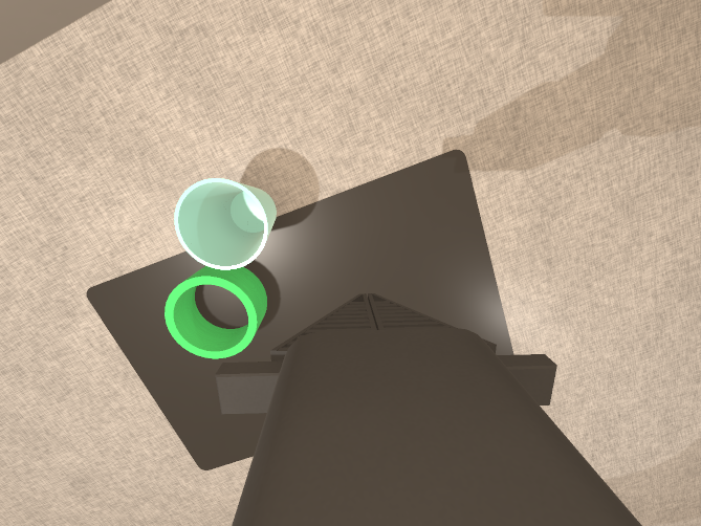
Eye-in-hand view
The distance from the camera to the point at (79, 368) is 37 centimetres.
The point at (123, 94) and the cup at (224, 222) sit about 16 centimetres from each other.
The estimated depth of the cup at (224, 222) from the camera is 31 centimetres.
The depth of the point at (27, 257) is 33 centimetres.
